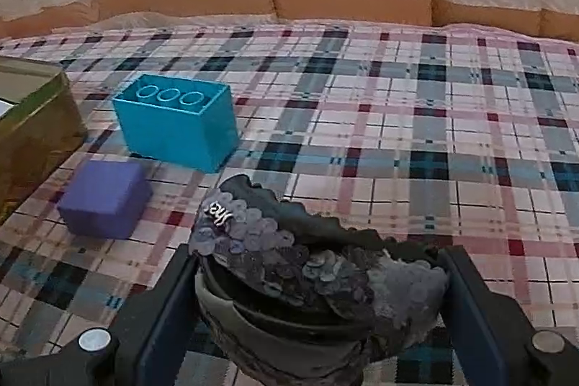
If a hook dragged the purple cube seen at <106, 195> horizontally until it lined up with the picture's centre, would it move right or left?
Right
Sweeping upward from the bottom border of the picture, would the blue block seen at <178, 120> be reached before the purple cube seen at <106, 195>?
No
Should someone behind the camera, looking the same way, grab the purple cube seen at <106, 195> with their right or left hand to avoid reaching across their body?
Left
